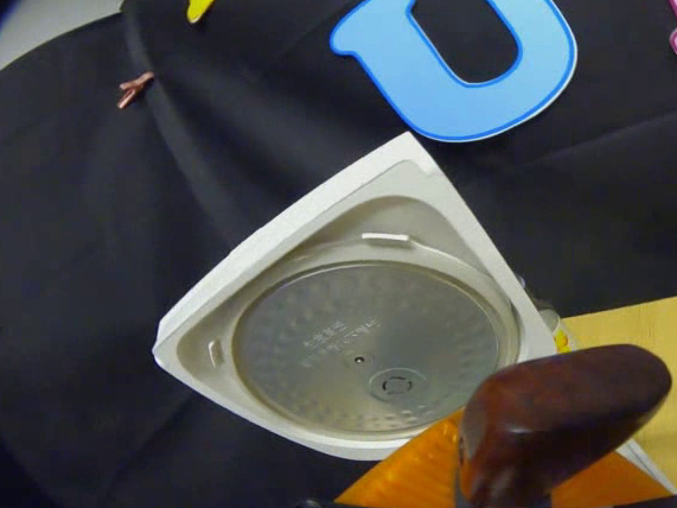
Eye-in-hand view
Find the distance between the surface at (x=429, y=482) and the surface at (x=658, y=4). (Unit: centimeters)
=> 51.4 cm.
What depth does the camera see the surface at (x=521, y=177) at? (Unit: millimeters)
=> 442 mm.
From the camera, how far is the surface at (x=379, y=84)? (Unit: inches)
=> 17.9 in.
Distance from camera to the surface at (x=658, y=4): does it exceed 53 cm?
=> No.
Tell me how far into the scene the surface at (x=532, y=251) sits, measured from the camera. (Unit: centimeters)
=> 49.0 cm.
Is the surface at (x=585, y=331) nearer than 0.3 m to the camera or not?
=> No.
